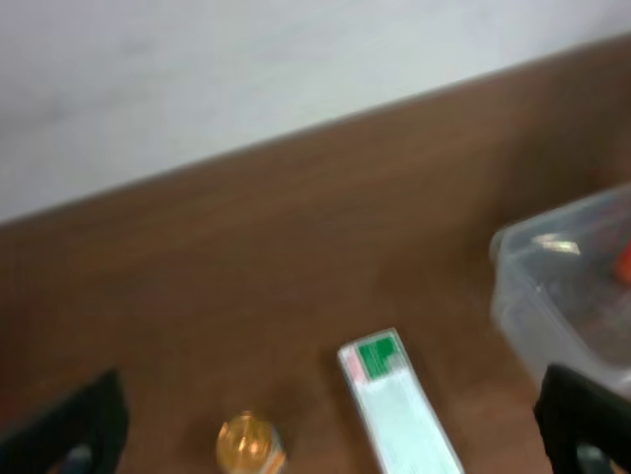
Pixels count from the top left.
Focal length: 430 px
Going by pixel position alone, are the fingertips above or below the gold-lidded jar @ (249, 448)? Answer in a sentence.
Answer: The fingertips appear above the gold-lidded jar @ (249, 448) in the image.
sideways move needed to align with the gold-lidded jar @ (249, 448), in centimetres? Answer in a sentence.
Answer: Seen from the wrist camera, the gold-lidded jar @ (249, 448) is offset from the fingertips by 6.1 cm left.
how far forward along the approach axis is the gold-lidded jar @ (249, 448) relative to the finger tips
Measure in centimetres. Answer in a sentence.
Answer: The forward distance from the fingertips along the gripper's pointing direction to the gold-lidded jar @ (249, 448) is 13.2 cm.
